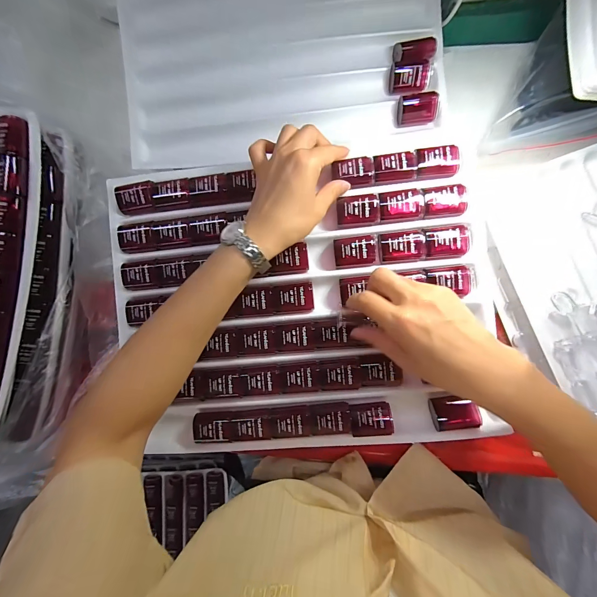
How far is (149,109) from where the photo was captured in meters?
0.384

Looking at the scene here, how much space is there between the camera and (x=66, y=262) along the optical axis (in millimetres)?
370

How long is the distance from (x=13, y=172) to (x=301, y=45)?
39.4 cm

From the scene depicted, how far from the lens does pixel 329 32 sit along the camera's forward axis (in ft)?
1.326

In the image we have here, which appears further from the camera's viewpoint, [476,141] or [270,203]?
[476,141]

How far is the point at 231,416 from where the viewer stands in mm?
304

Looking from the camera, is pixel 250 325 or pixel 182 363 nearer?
pixel 182 363

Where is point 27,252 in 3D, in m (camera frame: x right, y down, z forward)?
(-0.297, -0.051, 0.320)

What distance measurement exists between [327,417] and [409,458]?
0.373 ft

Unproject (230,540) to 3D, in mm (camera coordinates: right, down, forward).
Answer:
(-52, 186, 225)

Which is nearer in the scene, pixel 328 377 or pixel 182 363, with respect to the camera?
pixel 182 363

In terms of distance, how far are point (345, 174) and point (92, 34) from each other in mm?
455

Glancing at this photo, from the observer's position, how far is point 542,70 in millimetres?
324

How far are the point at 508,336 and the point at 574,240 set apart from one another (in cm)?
12.8

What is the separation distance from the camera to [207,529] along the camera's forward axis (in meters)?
0.226

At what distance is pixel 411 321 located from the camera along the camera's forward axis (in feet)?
0.708

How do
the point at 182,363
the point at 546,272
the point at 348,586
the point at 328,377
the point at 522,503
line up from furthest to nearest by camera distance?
the point at 522,503, the point at 546,272, the point at 328,377, the point at 182,363, the point at 348,586

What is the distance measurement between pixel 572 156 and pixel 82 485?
559 mm

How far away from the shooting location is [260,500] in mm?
262

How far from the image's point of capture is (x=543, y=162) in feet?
1.113

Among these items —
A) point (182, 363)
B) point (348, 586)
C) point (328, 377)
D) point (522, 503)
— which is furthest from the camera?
point (522, 503)

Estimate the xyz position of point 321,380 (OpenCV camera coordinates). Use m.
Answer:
(0.023, 0.083, 0.295)

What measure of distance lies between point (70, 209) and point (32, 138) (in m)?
0.077
